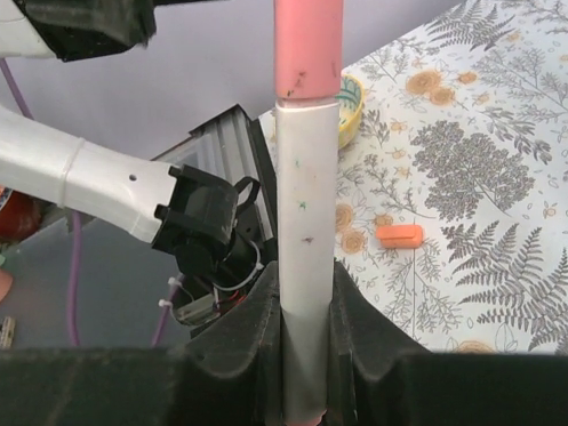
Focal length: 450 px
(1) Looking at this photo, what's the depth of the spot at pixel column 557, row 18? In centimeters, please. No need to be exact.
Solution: Depth: 53 centimetres.
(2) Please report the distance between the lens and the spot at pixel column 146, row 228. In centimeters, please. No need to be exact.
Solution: Estimated at 42 centimetres.
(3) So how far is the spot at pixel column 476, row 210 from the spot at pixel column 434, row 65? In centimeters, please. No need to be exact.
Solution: About 24 centimetres apart.
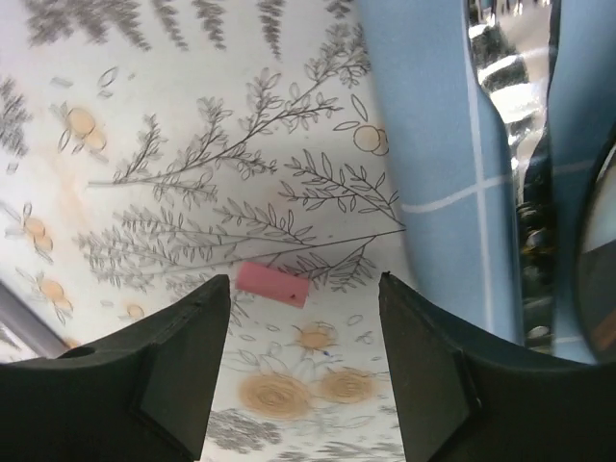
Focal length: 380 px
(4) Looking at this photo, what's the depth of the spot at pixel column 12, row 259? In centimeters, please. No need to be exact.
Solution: Depth: 18 centimetres.
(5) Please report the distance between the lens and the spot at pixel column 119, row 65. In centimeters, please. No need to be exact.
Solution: Estimated at 13 centimetres.
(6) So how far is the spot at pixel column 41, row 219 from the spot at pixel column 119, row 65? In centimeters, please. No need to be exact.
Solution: About 8 centimetres apart.
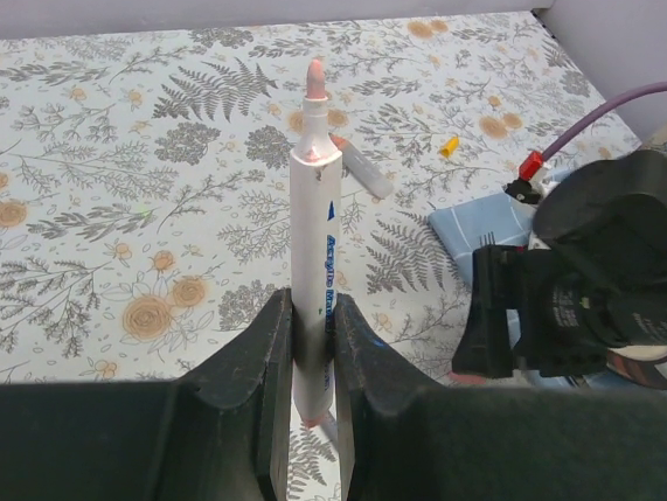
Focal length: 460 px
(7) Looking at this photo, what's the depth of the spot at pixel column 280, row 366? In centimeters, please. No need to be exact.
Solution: Depth: 9 centimetres.
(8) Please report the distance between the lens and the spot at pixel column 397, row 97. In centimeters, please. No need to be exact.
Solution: Estimated at 61 centimetres.
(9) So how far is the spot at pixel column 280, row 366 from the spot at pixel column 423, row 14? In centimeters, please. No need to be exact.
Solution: About 76 centimetres apart.
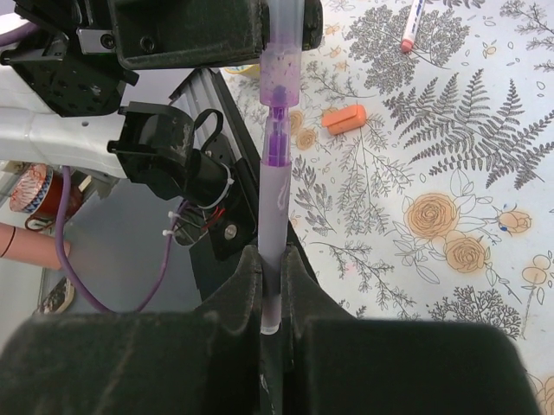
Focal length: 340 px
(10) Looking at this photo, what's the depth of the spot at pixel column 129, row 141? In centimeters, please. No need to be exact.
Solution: Depth: 33 centimetres.
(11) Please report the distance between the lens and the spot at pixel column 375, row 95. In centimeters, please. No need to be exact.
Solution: Estimated at 36 centimetres.
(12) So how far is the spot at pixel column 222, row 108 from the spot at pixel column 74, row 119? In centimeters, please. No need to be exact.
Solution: About 25 centimetres apart.
